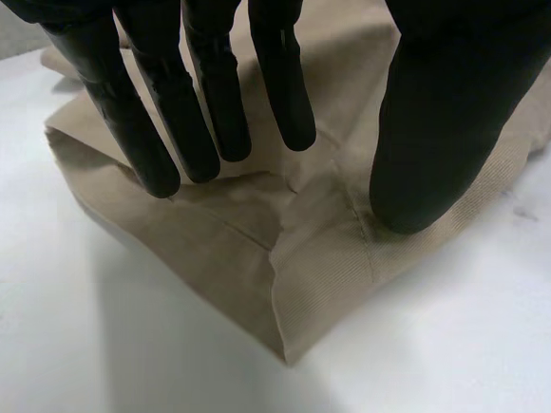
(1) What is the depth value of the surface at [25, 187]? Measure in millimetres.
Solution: Somewhere near 239 millimetres.
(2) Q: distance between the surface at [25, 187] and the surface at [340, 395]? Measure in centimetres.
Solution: Best guess: 23.2 centimetres.
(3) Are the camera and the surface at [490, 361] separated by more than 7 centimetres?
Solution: yep
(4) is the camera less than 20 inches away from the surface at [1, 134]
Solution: yep
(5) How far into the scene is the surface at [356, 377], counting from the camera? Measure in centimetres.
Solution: 12.0 centimetres.
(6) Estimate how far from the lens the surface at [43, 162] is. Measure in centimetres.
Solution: That's 26.3 centimetres.
